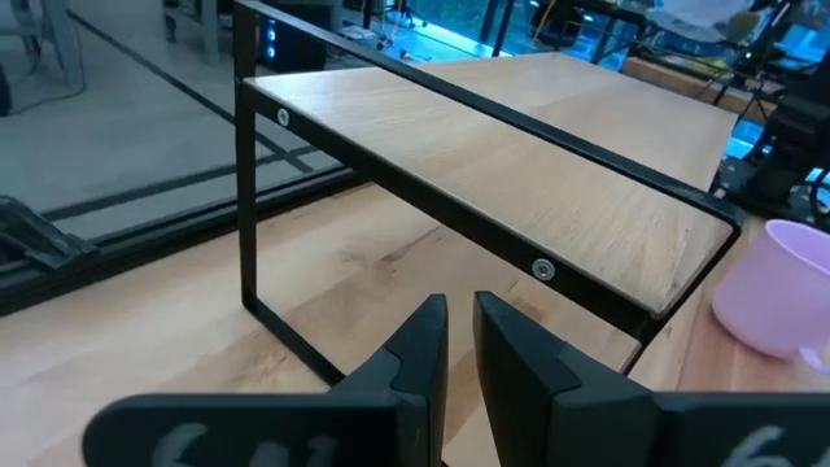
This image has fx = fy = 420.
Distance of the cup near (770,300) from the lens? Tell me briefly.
Depth: 0.335m.
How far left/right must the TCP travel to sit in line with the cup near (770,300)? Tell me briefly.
It's 0.273m right.
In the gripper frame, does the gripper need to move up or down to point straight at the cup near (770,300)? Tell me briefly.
Go down.
